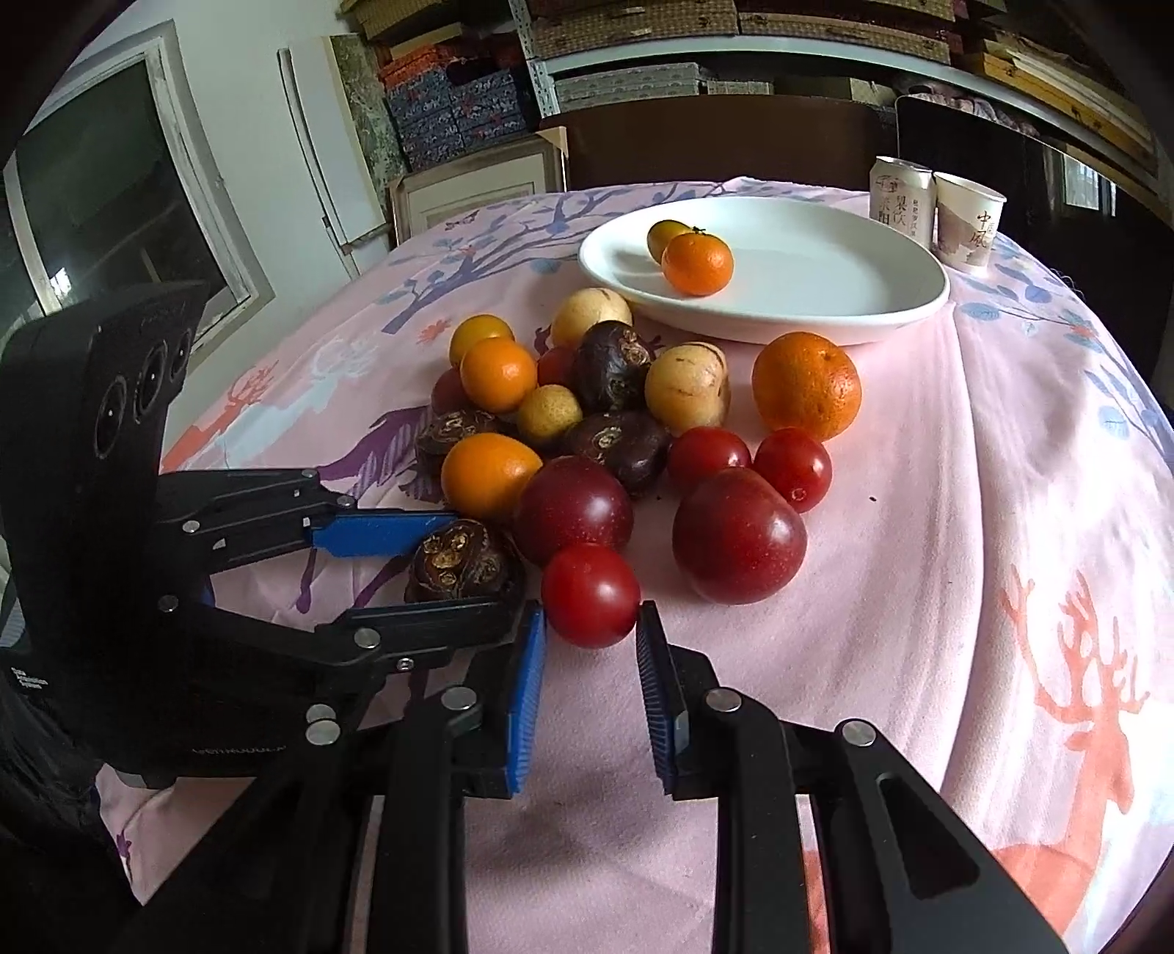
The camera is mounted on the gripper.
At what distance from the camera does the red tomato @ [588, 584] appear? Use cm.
Approximately 11.3 cm.
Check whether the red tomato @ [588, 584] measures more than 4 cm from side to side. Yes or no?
No.
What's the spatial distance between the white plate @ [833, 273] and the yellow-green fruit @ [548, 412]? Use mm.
Approximately 244 mm.
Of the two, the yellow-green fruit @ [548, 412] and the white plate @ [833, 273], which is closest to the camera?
The yellow-green fruit.
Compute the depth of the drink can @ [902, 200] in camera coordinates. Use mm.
Approximately 248 mm.
